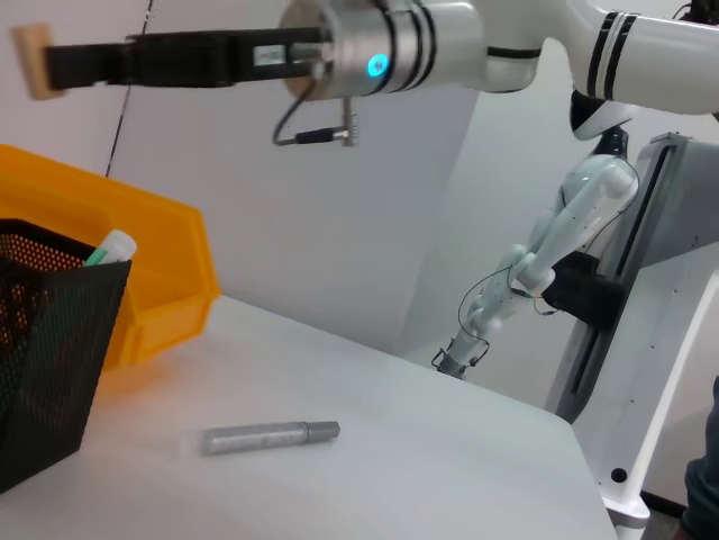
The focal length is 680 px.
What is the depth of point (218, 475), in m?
0.393
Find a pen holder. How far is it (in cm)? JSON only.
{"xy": [58, 303], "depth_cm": 30.9}
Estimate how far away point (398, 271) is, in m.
0.804
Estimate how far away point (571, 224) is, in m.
1.790
